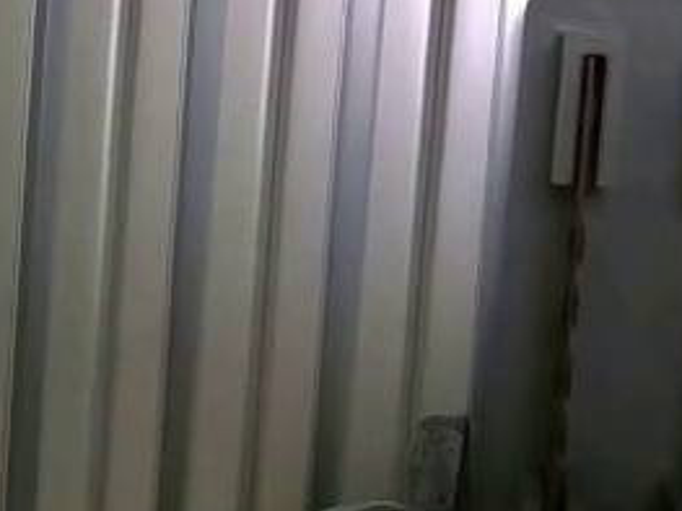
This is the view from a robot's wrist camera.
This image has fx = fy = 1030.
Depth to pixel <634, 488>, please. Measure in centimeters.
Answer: 25.8 centimeters.
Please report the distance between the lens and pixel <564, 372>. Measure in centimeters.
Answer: 25.2 centimeters.
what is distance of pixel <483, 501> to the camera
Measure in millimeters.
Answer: 260 millimeters.
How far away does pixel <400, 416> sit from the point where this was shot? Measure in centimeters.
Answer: 27.0 centimeters.
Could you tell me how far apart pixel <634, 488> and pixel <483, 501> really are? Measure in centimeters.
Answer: 3.8 centimeters.
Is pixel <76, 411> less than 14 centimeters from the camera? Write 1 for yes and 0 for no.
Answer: 0
